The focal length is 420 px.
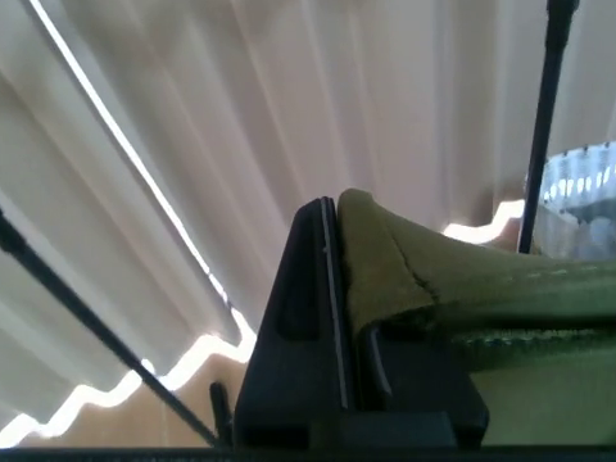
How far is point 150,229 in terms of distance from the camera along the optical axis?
2.779 ft

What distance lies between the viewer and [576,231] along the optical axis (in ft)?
2.122

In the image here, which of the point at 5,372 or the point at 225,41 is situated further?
the point at 5,372

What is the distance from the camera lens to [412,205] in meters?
1.048

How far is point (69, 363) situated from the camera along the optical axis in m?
1.043

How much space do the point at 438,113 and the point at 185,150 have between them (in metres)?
0.519

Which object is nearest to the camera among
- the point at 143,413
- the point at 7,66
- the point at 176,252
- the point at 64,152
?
the point at 7,66

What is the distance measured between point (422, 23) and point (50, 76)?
2.031ft

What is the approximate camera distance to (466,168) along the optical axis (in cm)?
102.0

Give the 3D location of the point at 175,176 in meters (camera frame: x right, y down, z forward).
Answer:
(-0.253, -0.104, 0.795)

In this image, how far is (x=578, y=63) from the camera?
924mm

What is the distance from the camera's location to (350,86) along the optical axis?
0.790m

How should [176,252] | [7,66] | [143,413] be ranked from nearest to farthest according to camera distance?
[7,66] < [176,252] < [143,413]

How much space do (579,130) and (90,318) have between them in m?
1.155

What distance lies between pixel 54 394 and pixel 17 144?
747 mm

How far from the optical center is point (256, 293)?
3.532ft

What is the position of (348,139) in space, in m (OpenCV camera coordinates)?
(0.079, -0.184, 0.846)

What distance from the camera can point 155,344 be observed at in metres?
1.063

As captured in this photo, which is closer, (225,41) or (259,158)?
(225,41)

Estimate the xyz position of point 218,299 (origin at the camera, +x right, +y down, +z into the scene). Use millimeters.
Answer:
(-221, 168, 1032)

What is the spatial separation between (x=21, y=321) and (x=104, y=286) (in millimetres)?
197

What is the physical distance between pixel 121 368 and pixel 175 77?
814 millimetres

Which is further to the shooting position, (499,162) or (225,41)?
(499,162)
